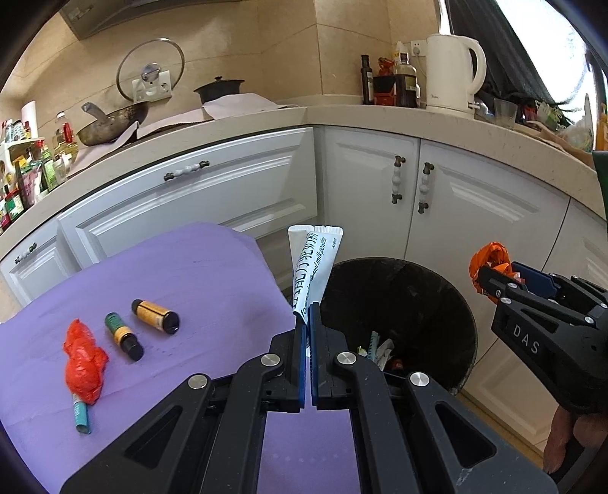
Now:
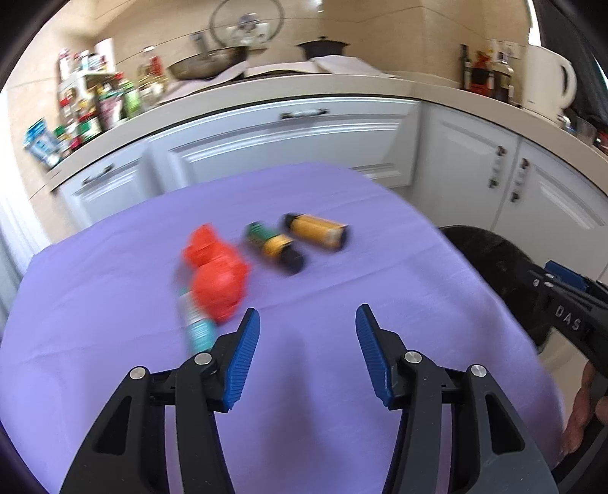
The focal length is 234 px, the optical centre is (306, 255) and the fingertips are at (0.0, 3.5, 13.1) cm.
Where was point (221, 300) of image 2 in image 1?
[80, 389]
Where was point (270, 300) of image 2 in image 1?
[117, 385]
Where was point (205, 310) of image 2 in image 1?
[78, 395]
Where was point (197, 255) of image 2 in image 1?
[68, 350]
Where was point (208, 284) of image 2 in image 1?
[70, 376]
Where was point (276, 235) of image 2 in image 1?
[120, 326]
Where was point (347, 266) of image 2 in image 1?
[174, 351]
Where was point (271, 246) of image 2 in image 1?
[117, 337]
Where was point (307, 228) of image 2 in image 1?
[145, 314]
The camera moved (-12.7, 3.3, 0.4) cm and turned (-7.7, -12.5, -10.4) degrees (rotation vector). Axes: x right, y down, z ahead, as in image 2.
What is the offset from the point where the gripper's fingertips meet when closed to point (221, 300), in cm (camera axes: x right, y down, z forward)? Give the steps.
In image 1: (80, 389)
Lens distortion: too large to triangulate
Estimated depth ≈ 15.2 cm
Right of the camera ≈ -5.9 cm
Down from the camera ≈ 3.1 cm
Offset = (right, down, depth) - fingertips = (-5.9, 3.1, 15.2) - (0.0, 3.5, 13.1) = (-5.9, -0.4, 2.1) cm
Is that point where the fingertips would close? no
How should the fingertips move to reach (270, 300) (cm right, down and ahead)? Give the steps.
In image 1: (117, 385)
Lens distortion: too large to triangulate
Estimated depth ≈ 18.4 cm
Right of the camera = (x - centre x) * depth / focal length = (270 - 306) * 18.4 / 234 = -2.8 cm
Down from the camera = (y - centre y) * depth / focal length = (300 - 255) * 18.4 / 234 = 3.5 cm
Offset = (right, down, depth) - fingertips = (-2.8, 3.5, 18.4) - (0.0, 3.5, 13.1) = (-2.8, 0.0, 5.3) cm
Is that point where the fingertips would close? no
